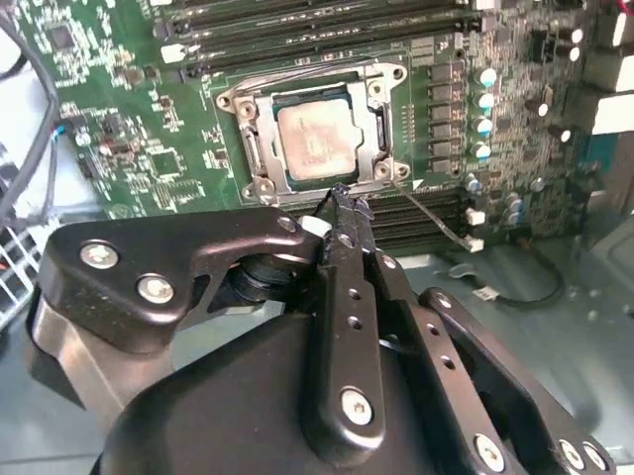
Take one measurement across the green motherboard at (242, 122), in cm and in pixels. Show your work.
True size ≈ 27.9 cm
Opposite edges: (64, 122), (561, 122)
Apparent size = 561 − 64 = 497 px
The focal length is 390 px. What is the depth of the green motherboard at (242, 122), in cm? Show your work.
Distance = focal length × true size ÷ apparent size = 390 × 27.9 ÷ 497 = 21.9 cm
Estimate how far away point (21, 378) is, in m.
0.231
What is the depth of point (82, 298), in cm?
6.4
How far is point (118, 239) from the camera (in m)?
0.075
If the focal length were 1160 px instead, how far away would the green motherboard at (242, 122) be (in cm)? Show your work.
Distance = focal length × true size ÷ apparent size = 1160 × 27.9 ÷ 497 = 65.1 cm
